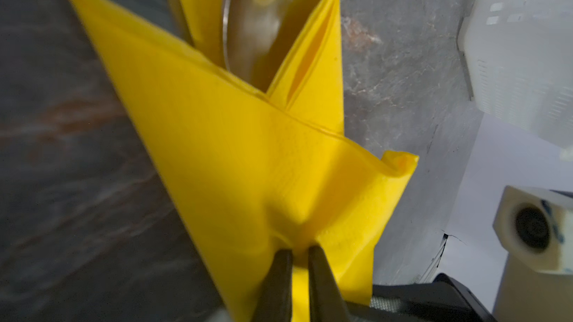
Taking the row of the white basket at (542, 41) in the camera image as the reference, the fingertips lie below it.
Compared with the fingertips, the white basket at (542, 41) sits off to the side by 6.8 in to the right.
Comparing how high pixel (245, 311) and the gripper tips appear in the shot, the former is lower.
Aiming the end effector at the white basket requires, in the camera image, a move up.
